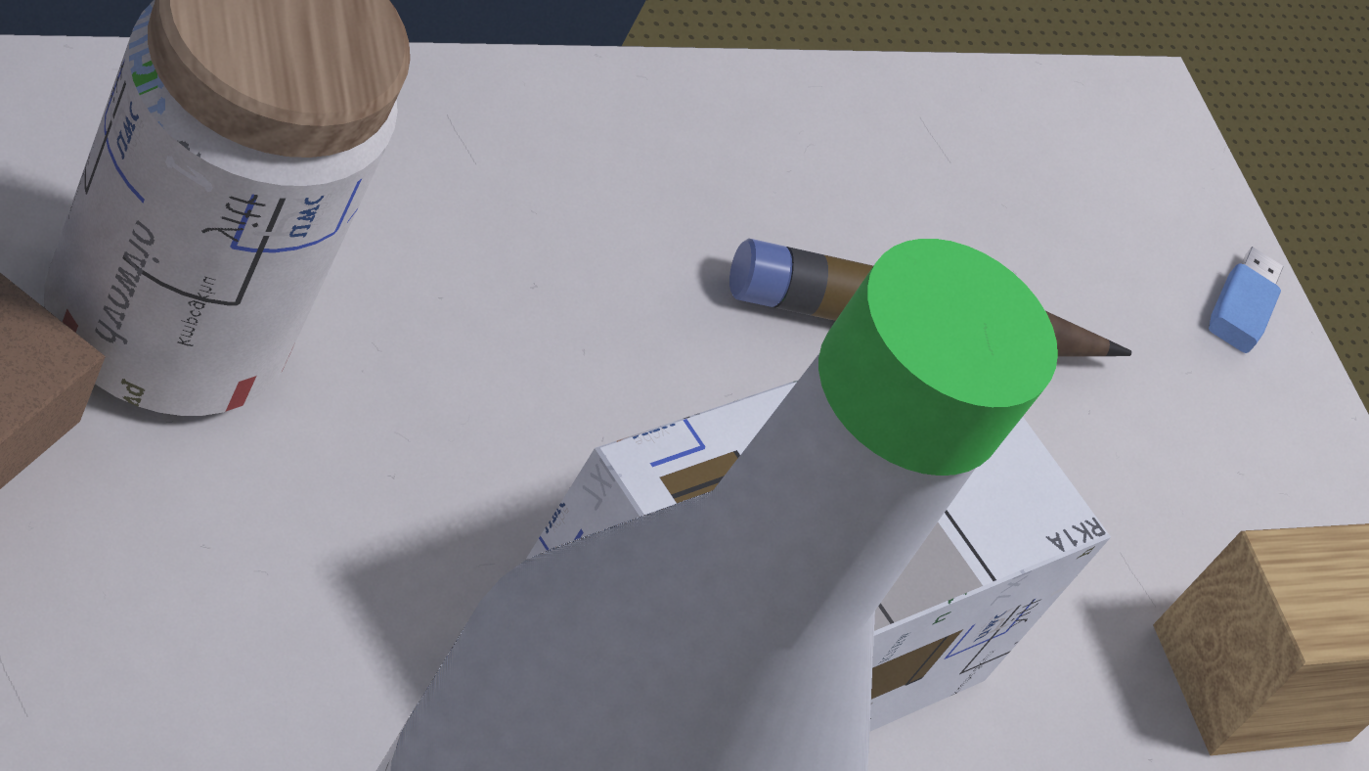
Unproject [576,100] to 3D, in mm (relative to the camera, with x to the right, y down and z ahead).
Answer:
(-32, -84, 852)

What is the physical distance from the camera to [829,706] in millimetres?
459

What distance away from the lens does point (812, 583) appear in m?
0.435

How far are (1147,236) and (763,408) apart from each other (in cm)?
25.0

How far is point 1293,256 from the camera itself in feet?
6.836

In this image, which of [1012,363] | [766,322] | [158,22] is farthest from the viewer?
[766,322]

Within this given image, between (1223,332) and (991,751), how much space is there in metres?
0.194

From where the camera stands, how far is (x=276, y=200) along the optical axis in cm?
65.9

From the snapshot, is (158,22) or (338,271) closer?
(158,22)

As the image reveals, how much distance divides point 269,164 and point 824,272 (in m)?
0.216

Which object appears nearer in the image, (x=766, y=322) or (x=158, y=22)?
(x=158, y=22)

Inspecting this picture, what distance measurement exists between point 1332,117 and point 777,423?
1847 mm

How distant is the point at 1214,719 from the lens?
2.593 ft

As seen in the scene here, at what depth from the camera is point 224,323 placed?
27.30 inches

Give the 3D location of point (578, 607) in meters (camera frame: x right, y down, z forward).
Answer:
(-0.017, 0.036, 0.466)

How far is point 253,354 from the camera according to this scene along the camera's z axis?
2.330 feet

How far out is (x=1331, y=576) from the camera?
78.0cm
